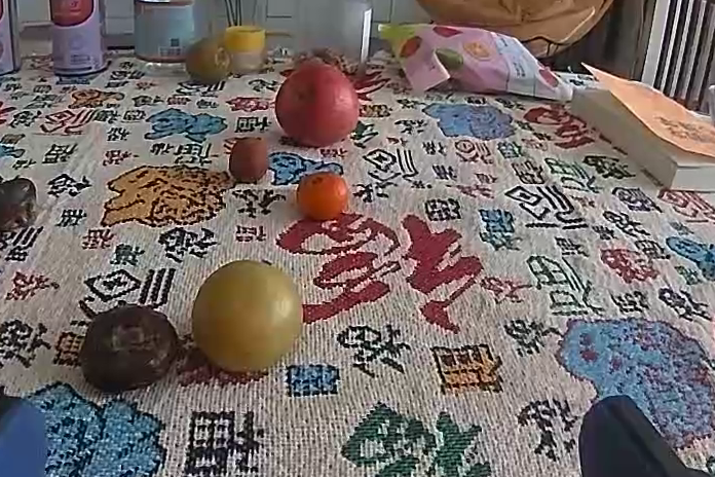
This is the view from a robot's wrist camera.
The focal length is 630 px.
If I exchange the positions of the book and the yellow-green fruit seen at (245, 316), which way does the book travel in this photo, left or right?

Left.

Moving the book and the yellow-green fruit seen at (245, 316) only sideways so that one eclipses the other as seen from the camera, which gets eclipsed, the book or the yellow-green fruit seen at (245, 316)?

The book.

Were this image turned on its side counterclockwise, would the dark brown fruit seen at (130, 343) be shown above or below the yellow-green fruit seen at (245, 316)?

Below.

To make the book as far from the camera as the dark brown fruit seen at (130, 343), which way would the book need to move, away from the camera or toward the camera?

Toward the camera.

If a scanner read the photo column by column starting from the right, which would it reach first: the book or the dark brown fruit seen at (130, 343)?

The book.

